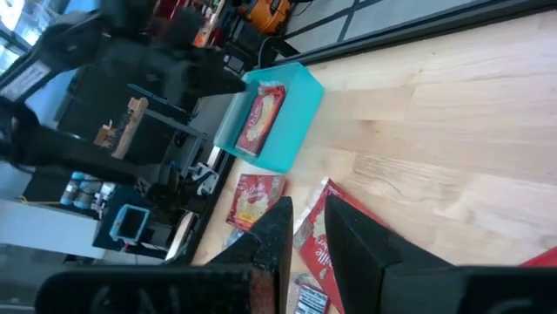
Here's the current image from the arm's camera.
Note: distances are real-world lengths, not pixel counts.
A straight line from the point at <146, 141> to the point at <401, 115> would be 324 centimeters long.
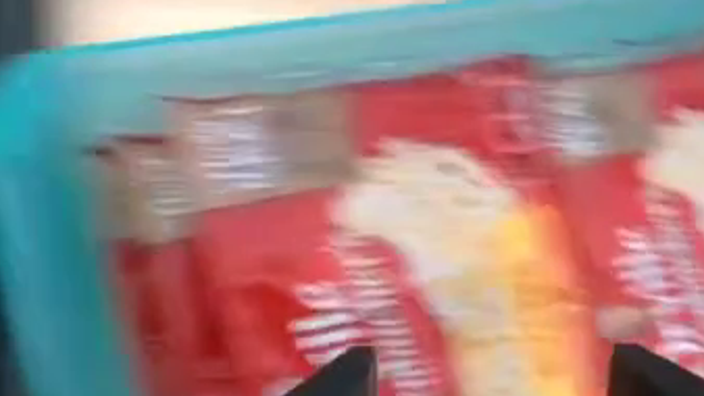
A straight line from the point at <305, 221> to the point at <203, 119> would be 4 centimeters long.
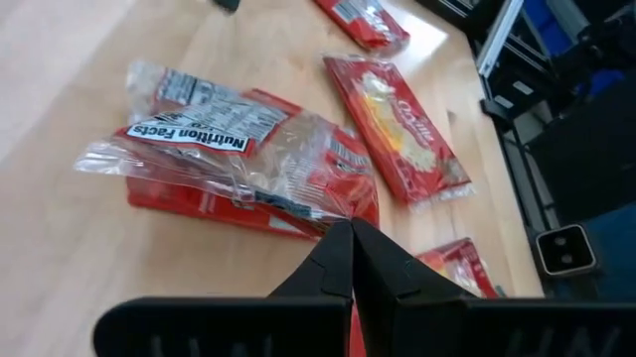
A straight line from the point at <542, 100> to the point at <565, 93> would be 5 centimeters long.
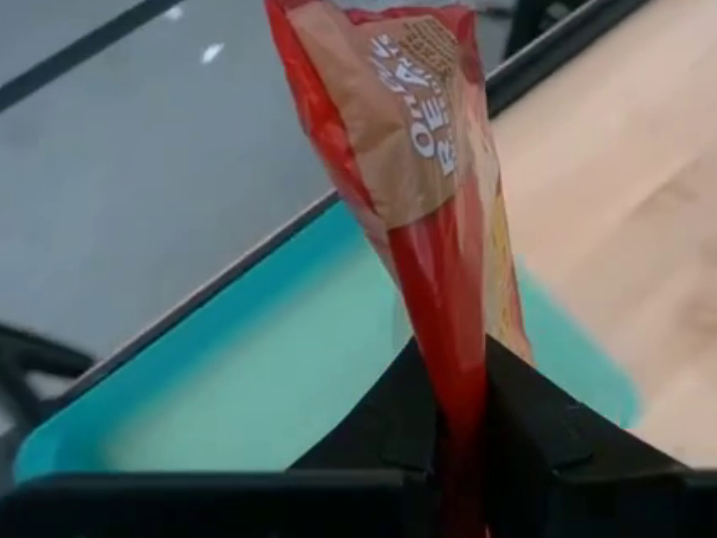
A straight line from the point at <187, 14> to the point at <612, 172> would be 138 centimeters long.
